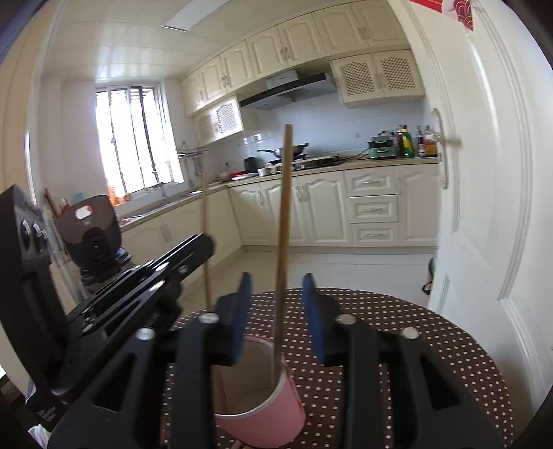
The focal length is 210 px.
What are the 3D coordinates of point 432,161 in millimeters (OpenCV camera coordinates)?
(997, -411, 1061)

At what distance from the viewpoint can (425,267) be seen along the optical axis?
116.5cm

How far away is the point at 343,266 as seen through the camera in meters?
1.47

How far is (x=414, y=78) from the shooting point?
3.377 ft

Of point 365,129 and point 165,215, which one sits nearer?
point 165,215

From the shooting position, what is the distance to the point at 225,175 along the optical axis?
90.10 inches

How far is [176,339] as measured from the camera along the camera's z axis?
69mm

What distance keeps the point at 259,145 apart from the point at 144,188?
1.21m

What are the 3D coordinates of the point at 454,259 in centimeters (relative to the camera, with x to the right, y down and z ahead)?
(48.0, 9.4, 42.5)

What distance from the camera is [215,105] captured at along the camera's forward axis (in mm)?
1867

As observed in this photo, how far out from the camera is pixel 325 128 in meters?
1.73

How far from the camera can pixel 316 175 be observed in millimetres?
1498

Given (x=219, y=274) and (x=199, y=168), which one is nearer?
(x=219, y=274)

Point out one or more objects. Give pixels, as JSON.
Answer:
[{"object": "dark appliance", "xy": [90, 235]}, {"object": "brown polka-dot table", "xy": [446, 351]}, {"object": "pink cup", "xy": [266, 411]}]

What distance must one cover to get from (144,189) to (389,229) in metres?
2.06

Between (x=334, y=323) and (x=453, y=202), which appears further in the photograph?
(x=453, y=202)

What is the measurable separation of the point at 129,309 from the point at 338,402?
0.20 m

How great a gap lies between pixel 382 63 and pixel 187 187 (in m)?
2.10
